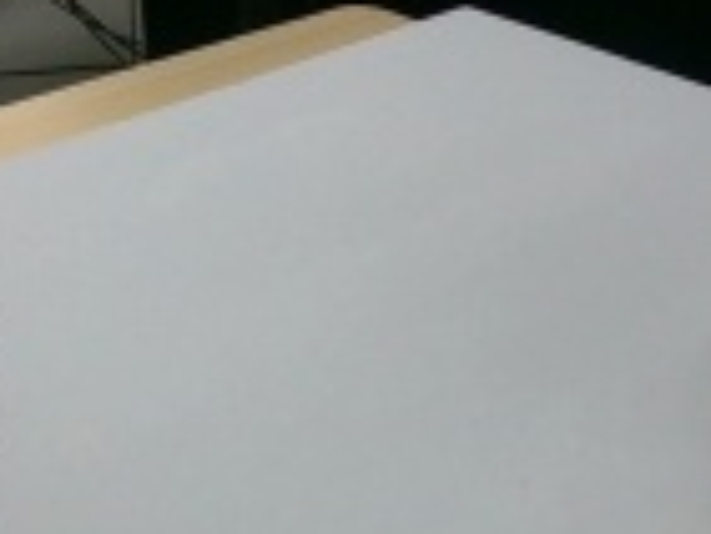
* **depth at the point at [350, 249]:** 463 mm
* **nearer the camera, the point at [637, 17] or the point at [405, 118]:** The point at [405, 118]
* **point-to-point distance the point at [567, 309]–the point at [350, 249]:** 93 mm
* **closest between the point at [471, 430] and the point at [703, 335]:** The point at [471, 430]
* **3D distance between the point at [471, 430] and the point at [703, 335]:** 113 mm
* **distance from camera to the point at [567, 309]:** 435 mm
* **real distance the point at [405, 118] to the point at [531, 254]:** 140 mm
